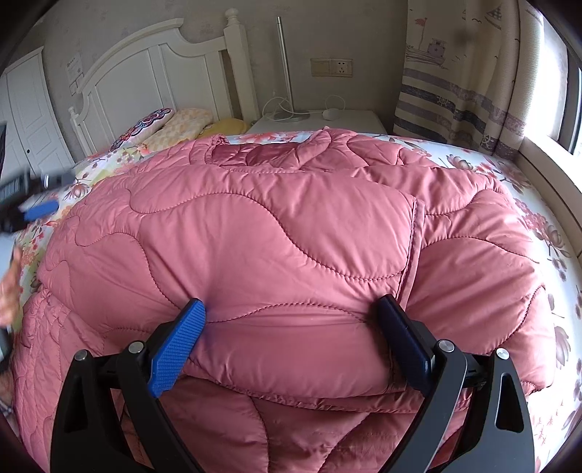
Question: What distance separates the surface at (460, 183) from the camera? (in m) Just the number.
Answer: 0.14

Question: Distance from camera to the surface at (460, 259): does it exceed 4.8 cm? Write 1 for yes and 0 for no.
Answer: 1

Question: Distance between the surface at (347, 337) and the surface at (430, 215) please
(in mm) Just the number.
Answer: 94

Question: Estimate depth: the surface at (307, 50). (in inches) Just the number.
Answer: 28

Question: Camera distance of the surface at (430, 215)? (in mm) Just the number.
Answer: 124

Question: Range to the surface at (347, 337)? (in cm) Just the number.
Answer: 9

